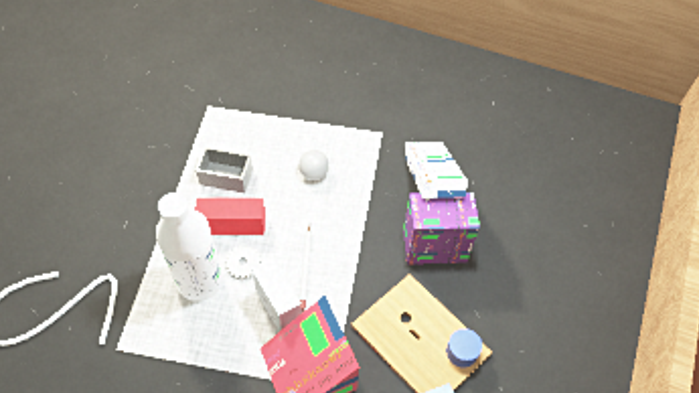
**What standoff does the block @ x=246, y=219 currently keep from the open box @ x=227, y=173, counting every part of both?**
Approx. 3 cm.

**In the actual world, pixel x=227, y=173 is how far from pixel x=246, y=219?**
Approx. 11 cm.

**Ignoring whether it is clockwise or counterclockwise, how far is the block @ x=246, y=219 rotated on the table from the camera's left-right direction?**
Approx. 0°.

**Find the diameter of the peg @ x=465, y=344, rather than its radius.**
Approx. 4 cm.

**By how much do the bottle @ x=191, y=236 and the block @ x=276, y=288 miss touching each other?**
Approx. 5 cm.

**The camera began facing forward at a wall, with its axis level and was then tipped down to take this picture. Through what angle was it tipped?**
Approx. 57°.

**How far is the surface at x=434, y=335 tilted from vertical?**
Approx. 90°.

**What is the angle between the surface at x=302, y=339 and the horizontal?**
Approx. 42°.

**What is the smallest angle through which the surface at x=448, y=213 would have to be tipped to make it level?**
Approx. 0°.

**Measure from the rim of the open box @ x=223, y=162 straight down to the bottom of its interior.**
Approx. 3 cm.

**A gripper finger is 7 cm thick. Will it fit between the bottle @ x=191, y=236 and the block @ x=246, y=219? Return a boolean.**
False

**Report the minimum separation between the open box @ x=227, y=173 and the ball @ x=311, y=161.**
Approx. 6 cm.

